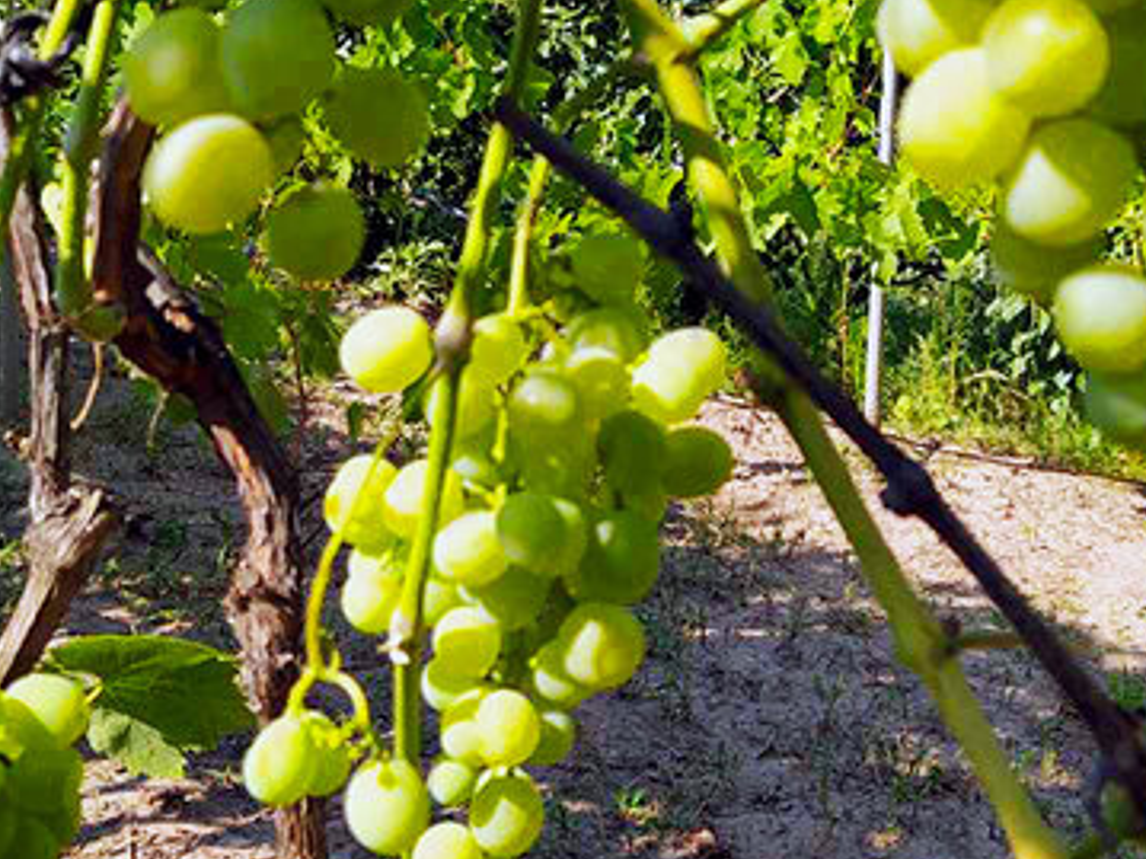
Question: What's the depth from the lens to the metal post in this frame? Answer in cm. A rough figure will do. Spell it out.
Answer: three hundred fifteen centimetres

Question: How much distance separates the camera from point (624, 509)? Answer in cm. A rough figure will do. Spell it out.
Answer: sixty centimetres

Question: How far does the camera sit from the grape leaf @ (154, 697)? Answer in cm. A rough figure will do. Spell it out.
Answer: seventy-nine centimetres

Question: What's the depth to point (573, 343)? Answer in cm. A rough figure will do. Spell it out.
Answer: sixty centimetres

